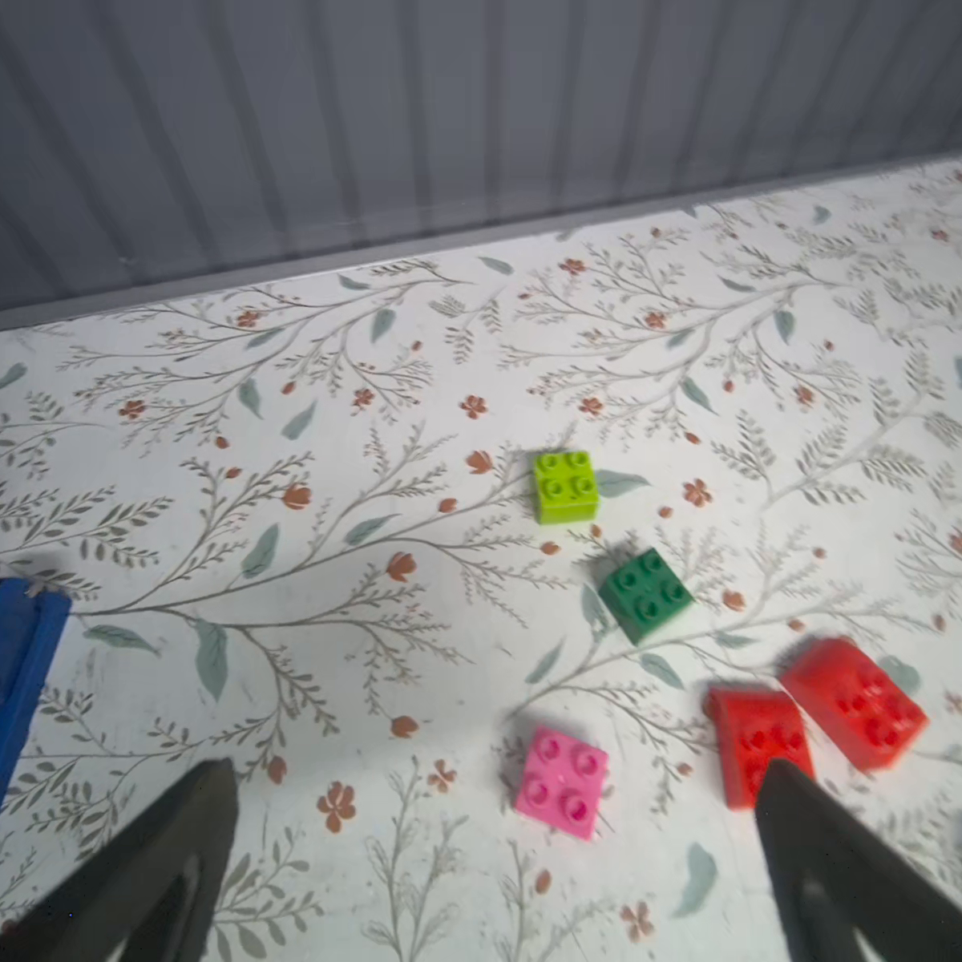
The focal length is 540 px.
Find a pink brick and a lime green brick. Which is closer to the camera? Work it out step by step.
Pink brick: at (563, 773), depth ≈ 22.0 cm
Lime green brick: at (563, 472), depth ≈ 29.4 cm
Compare the depths: 22.0 < 29.4
Closer to the camera: pink brick
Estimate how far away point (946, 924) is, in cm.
6.0
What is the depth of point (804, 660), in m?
0.258
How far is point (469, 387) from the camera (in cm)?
34.8
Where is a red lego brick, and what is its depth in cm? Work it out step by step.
Pixel: (840, 686)
Edge pixels: (825, 732), (885, 673)
Size in pixels = √((885 - 825)² + (732 - 673)²) = 84 px
True size ≈ 3.6 cm
Distance = focal length × true size / size in pixels = 540 × 3.6 / 84 = 23.1 cm
